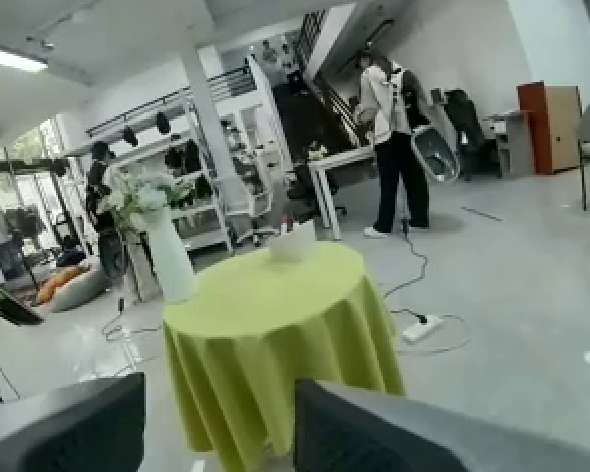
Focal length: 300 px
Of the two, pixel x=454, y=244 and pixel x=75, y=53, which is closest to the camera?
pixel x=454, y=244
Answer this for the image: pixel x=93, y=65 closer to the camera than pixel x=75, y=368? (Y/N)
N.
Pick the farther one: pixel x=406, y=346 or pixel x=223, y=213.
pixel x=223, y=213
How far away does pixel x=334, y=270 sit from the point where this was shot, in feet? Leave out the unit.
2.3
